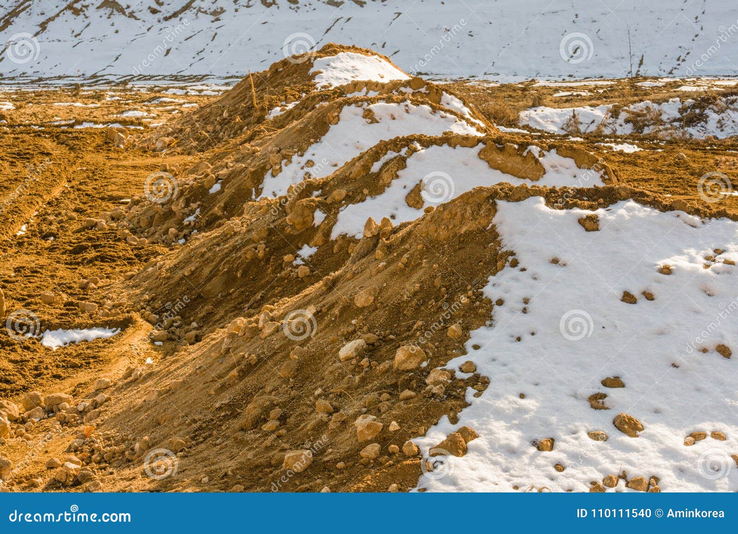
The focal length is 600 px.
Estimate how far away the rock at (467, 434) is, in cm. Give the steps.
Edges: (461, 427), (473, 440)
Physical span: about 12.5 cm
Apparent span = sqrt((473 - 461)^2 + (440 - 427)^2) = 18 px
Depth = focal length * physical span / apparent span = 600 * 12.5 / 18 = 416.7 cm
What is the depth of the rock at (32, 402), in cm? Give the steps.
Edges: (22, 404), (43, 397)
Physical span: about 25.1 cm
Apparent span = sqrt((43 - 22)^2 + (404 - 397)^2) = 22 px
Depth = focal length * physical span / apparent span = 600 * 25.1 / 22 = 684.5 cm
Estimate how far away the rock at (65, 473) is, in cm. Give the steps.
Edges: (74, 463), (62, 484)
Physical span: about 20.6 cm
Apparent span = sqrt((74 - 62)^2 + (484 - 463)^2) = 24 px
Depth = focal length * physical span / apparent span = 600 * 20.6 / 24 = 515.0 cm
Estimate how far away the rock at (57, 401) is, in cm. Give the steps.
Edges: (45, 406), (72, 396)
Physical span: about 32.0 cm
Apparent span = sqrt((72 - 45)^2 + (406 - 396)^2) = 29 px
Depth = focal length * physical span / apparent span = 600 * 32.0 / 29 = 662.1 cm
